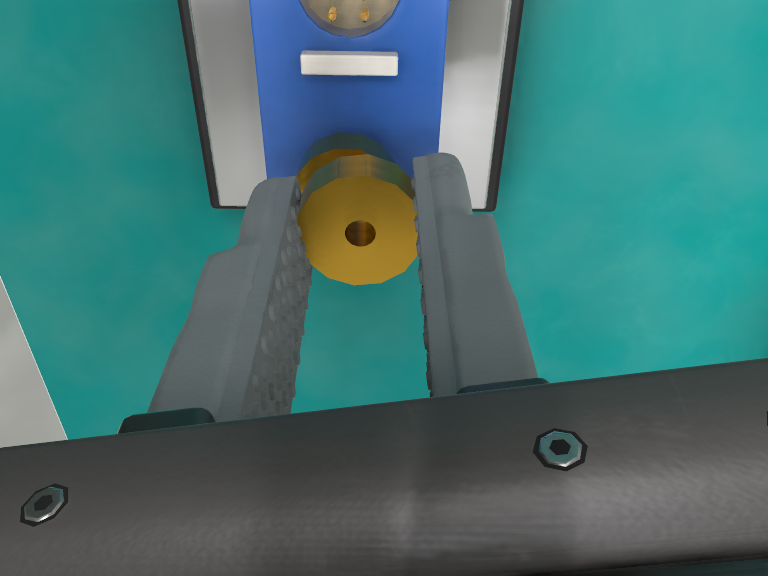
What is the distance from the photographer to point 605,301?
278 millimetres

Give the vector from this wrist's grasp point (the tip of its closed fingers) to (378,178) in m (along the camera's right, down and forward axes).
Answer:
(0.004, -0.003, -0.018)

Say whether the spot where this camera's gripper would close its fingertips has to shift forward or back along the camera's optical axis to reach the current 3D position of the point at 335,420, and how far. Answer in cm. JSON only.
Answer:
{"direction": "back", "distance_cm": 8.5}

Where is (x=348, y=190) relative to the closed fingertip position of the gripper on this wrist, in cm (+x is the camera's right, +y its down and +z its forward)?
(-0.2, 0.0, -1.7)

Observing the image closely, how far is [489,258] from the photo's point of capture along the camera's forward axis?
0.107m

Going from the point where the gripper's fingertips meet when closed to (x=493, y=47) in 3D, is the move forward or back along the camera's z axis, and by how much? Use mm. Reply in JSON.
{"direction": "forward", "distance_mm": 36}

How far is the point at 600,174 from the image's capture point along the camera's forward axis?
24.2 centimetres

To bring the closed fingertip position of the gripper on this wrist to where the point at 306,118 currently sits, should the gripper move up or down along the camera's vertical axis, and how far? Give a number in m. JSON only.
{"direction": "up", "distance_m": 0.025}

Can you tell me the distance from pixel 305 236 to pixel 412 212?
0.078ft

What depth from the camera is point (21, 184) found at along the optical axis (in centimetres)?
24.4

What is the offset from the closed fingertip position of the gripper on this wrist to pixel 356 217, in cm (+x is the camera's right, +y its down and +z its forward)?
(-0.1, 0.5, -1.3)

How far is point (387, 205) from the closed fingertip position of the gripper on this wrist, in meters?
0.016

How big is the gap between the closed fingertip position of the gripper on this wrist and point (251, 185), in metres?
0.074

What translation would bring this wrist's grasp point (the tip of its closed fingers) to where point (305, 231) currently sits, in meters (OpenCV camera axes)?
(-0.012, 0.008, -0.011)

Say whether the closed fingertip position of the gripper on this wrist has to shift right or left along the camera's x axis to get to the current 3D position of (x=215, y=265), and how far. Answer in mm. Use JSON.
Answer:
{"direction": "left", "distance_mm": 26}

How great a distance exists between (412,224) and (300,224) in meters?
0.024

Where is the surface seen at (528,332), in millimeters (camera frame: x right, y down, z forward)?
(64, 20, 288)

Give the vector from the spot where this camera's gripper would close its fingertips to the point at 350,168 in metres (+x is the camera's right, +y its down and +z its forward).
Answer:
(-0.002, -0.005, -0.016)

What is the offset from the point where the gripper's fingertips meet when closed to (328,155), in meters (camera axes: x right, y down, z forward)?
(-0.009, -0.013, 0.010)

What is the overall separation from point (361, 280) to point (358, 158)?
2.8 centimetres
